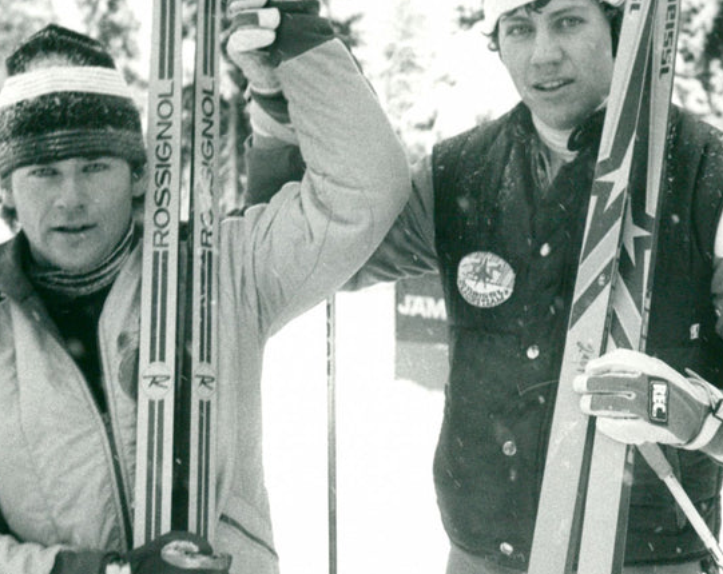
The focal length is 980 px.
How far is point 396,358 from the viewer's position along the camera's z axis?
4364 mm

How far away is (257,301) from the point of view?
1538mm

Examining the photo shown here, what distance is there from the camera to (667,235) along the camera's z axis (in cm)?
156

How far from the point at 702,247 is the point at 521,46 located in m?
0.44

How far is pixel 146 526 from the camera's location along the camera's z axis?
1.47 m

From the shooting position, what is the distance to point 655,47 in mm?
1562

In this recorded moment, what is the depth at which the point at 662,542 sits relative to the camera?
63.8 inches

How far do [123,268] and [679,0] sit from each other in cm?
100

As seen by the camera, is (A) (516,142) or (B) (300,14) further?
(A) (516,142)

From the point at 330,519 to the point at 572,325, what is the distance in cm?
68

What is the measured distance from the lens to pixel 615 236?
153 centimetres

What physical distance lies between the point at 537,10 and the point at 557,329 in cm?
53

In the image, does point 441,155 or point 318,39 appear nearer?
point 318,39

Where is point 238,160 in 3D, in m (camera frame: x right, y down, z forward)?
(-0.68, -0.70, 5.39)

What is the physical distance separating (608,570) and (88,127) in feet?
3.45

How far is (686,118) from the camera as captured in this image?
1.59 meters

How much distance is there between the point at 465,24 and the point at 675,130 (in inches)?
93.8

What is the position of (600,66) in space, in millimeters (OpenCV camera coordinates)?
(401, -371, 1621)

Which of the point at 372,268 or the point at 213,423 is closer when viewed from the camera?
the point at 213,423

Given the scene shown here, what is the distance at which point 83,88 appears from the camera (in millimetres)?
1460

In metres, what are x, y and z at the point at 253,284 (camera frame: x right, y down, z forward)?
(-0.17, 0.00, 1.53)

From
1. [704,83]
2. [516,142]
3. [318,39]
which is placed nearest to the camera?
[318,39]

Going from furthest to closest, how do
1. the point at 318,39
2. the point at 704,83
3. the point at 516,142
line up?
the point at 704,83, the point at 516,142, the point at 318,39
